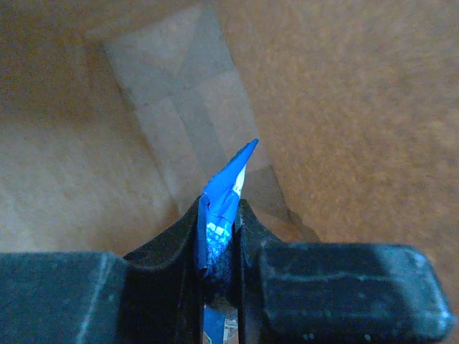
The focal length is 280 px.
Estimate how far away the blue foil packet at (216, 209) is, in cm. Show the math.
Physical span: about 1.5 cm
Edges: (198, 206), (236, 213)
Apparent span = sqrt((236 - 198)^2 + (213 - 206)^2) = 39 px
Distance = focal length * physical span / apparent span = 280 * 1.5 / 39 = 10.8 cm
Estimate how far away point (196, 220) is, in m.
0.110
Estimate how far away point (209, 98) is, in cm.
33.4
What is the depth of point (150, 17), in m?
0.307
